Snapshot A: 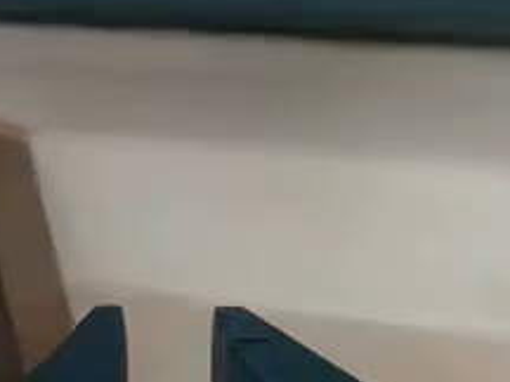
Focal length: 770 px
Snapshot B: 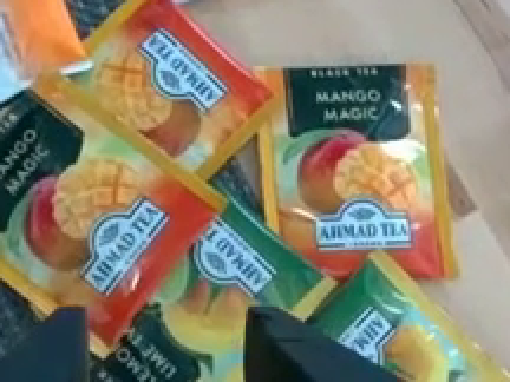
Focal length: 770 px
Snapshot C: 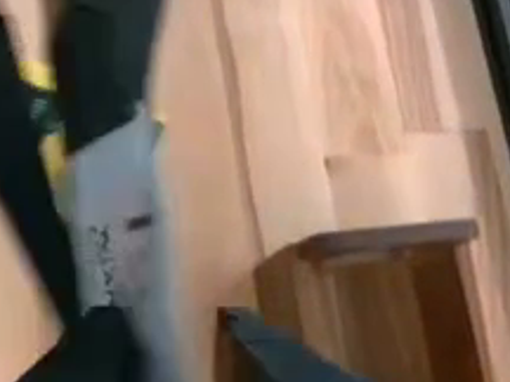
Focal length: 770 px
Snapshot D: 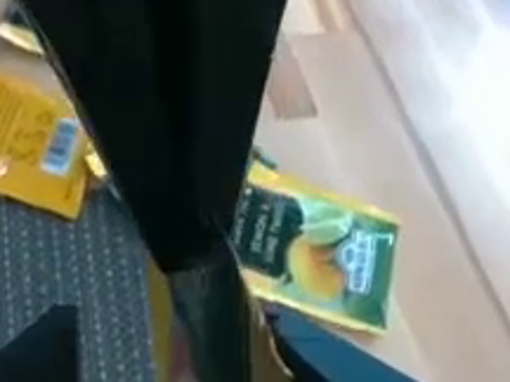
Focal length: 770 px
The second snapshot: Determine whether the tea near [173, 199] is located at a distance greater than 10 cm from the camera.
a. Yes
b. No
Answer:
a. Yes
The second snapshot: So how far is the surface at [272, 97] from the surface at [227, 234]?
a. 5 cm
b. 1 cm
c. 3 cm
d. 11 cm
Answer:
a. 5 cm
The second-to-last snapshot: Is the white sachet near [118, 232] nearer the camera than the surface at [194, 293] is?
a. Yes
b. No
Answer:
a. Yes
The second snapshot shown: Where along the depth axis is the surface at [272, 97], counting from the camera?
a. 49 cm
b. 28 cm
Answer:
b. 28 cm
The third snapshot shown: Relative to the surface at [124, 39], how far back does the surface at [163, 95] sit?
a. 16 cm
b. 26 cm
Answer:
b. 26 cm
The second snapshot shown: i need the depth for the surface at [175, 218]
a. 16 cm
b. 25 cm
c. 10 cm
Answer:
b. 25 cm
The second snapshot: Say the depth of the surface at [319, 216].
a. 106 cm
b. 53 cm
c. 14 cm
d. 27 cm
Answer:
d. 27 cm
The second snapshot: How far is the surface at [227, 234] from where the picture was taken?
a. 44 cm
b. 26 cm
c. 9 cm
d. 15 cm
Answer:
b. 26 cm
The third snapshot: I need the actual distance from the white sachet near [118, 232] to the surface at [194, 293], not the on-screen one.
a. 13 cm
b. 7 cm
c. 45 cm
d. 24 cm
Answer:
d. 24 cm
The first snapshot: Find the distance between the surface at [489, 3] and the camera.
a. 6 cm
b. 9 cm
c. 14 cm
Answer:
c. 14 cm
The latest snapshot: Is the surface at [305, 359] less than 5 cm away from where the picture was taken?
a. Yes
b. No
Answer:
b. No
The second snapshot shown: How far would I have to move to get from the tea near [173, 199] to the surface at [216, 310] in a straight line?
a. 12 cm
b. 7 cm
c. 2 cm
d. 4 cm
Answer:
d. 4 cm
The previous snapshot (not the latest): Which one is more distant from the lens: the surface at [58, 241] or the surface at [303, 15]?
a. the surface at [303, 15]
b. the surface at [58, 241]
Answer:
a. the surface at [303, 15]
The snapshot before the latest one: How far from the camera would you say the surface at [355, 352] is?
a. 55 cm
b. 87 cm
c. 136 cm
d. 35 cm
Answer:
d. 35 cm
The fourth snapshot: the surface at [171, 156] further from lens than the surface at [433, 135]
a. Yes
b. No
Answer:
b. No
